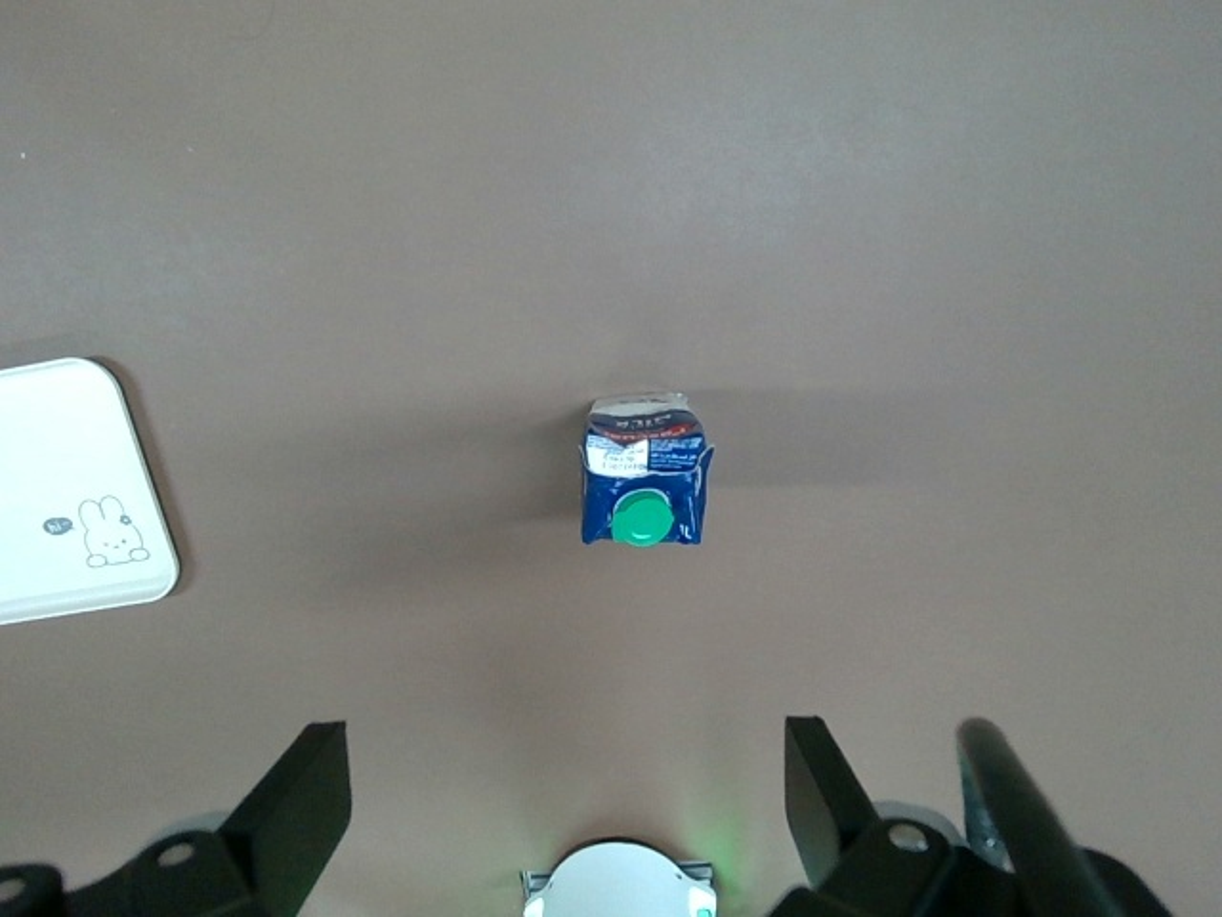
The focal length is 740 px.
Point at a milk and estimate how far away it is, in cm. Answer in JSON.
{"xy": [646, 478], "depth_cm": 40.5}
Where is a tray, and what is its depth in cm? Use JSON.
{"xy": [67, 459], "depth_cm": 63.3}
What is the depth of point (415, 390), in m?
0.609
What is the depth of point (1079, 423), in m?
0.588
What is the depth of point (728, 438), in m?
0.606
